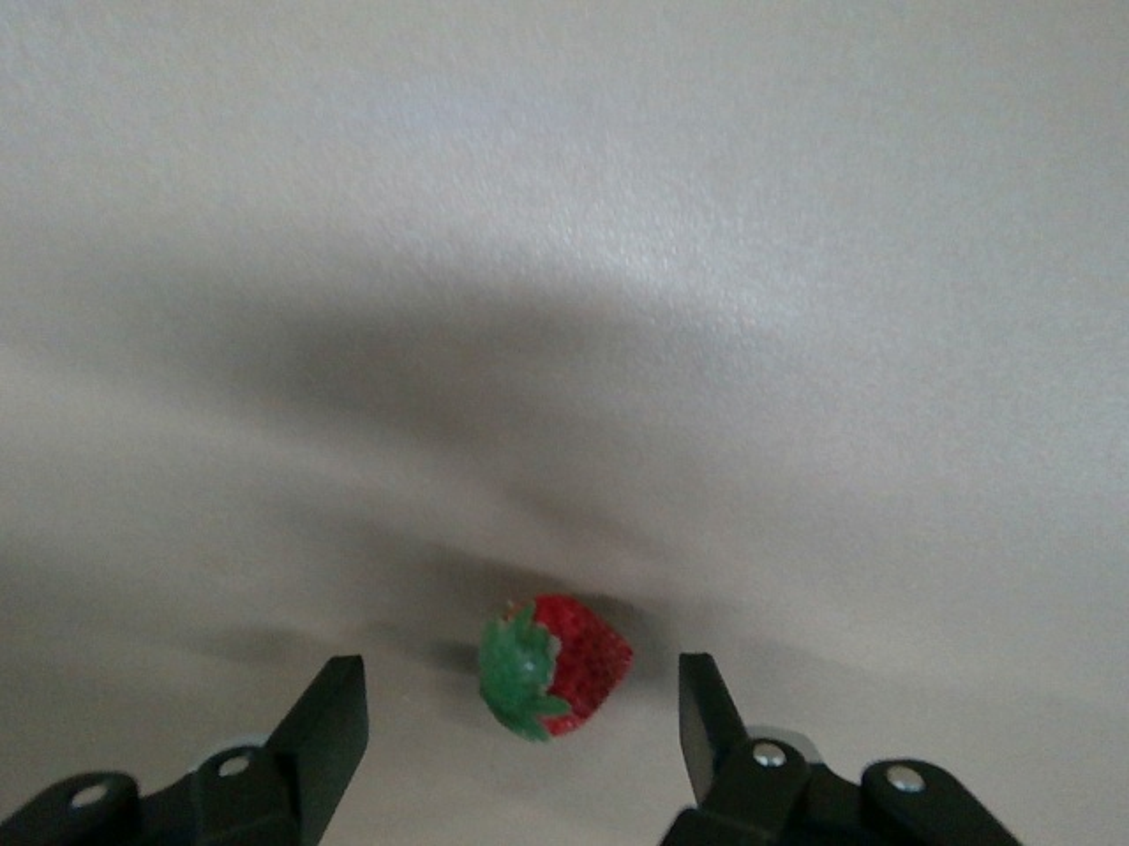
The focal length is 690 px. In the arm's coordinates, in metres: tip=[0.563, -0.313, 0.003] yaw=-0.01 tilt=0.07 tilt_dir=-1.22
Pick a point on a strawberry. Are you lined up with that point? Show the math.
Strawberry: pixel (551, 660)
Where the gripper would land: (523, 674)
Error right in the image ≈ 0.007 m
Error up in the image ≈ 0.011 m
Image right, in the arm's axes = (cos(yaw), sin(yaw)) = (cos(-0.01), sin(-0.01)) = (1.000, -0.010)
Image up, in the arm's axes = (-sin(yaw), cos(yaw)) = (0.010, 1.000)
Move = error right · image right + error up · image up = 0.007 · (1.000, -0.010) + 0.011 · (0.010, 1.000) = (0.007, 0.011) m
Goal = tip + move = (0.563, -0.313) + (0.007, 0.011) = (0.570, -0.302) m
Length of the move = √(0.007² + 0.011²) = 0.013 m
Lined up (within 0.02 m)? 0.013 < 0.02, so yes
